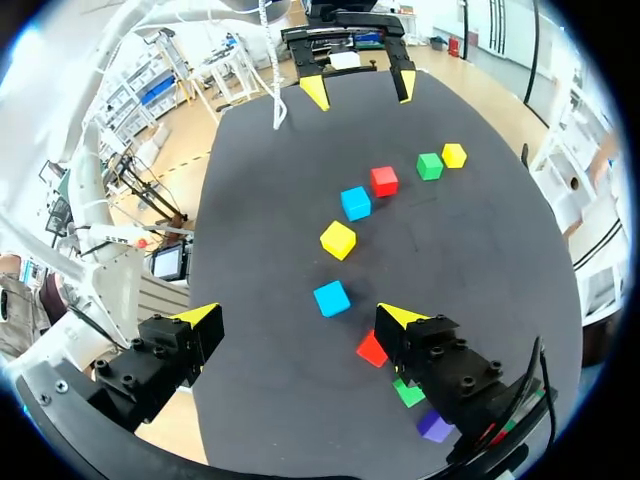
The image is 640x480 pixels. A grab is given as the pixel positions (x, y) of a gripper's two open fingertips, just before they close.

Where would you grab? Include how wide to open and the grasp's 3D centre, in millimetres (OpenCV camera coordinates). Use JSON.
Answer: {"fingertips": [[434, 157], [471, 162]], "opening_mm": 76, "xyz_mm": [249, -123, 278]}

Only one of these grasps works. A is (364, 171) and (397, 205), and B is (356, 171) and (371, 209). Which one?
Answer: A

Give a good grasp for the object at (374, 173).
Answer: [[366, 189], [399, 182]]

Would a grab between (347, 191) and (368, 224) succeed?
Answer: Yes

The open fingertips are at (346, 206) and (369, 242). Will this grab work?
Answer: No

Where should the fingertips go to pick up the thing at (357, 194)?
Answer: [[338, 214], [373, 201]]

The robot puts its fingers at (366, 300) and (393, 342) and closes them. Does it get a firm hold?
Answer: No

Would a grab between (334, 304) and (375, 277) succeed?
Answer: No

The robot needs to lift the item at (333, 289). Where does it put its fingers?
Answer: [[313, 310], [354, 292]]

